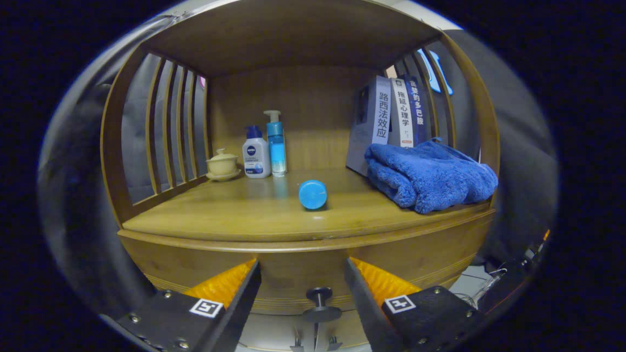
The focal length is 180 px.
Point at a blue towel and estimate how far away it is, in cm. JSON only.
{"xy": [427, 177], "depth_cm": 15.2}
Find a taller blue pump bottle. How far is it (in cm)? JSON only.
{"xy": [275, 131], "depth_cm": 38.5}
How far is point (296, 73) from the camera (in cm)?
40.4
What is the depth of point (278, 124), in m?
0.38
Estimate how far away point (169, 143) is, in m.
0.27
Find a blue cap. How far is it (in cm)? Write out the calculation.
Location: (311, 190)
Endpoints: (299, 194), (327, 194)
Apparent size = 327 - 299 = 28 px
Real size ≈ 3.1 cm
Depth = focal length · real size / apparent size = 180 · 3.1 / 28 = 19.9 cm
